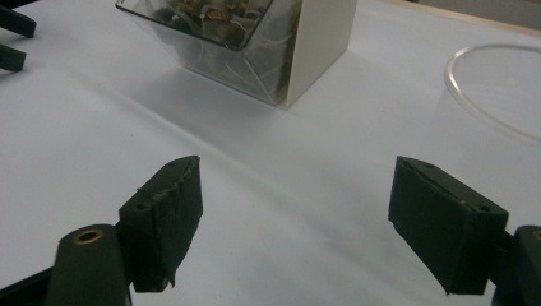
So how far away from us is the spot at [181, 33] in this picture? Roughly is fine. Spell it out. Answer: nineteen centimetres
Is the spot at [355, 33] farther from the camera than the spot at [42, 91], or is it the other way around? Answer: the spot at [355, 33]
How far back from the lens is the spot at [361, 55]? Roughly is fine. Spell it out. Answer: thirty centimetres
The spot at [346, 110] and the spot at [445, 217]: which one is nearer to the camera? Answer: the spot at [445, 217]
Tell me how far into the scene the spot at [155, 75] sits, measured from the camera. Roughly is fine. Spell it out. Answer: twenty-eight centimetres
